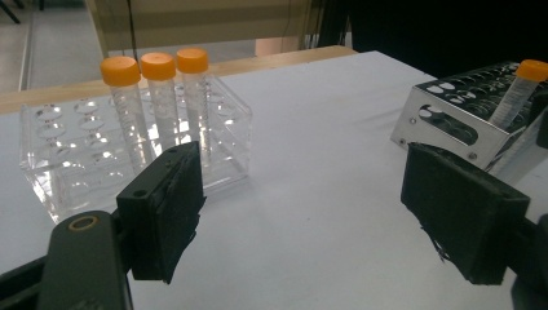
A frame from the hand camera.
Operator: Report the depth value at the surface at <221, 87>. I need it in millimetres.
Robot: About 257 millimetres.
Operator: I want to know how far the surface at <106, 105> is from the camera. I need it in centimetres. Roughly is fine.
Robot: About 23 centimetres.
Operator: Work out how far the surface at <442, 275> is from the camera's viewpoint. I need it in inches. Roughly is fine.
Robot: About 8 inches.
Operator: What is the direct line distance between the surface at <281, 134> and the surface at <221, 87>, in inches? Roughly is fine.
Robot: About 4 inches.
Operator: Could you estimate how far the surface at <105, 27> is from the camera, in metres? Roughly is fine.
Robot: About 1.28 metres.
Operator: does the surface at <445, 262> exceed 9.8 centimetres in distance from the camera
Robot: Yes.
